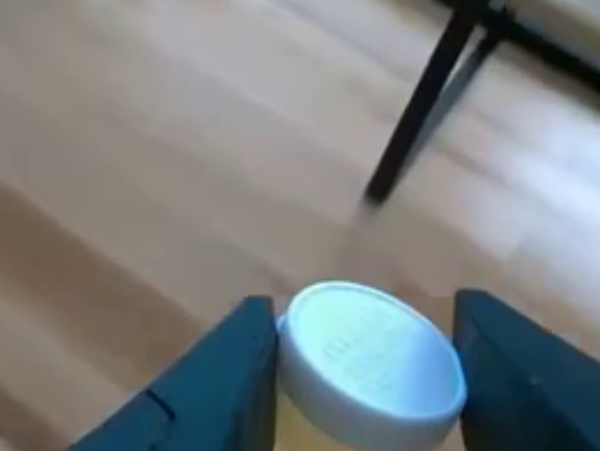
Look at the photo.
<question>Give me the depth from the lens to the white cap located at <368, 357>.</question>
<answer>3.8 in</answer>
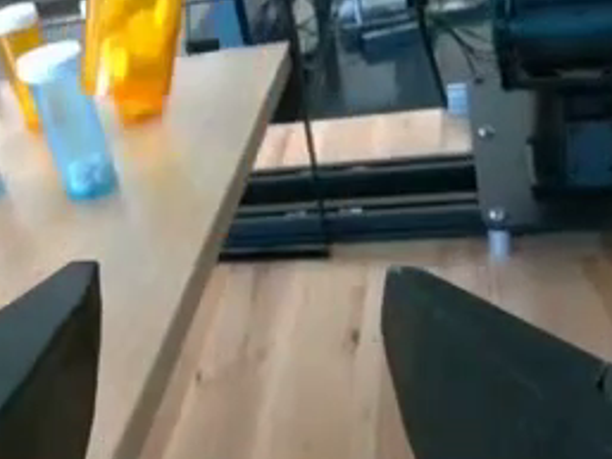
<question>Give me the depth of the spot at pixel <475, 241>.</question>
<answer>19.2 in</answer>
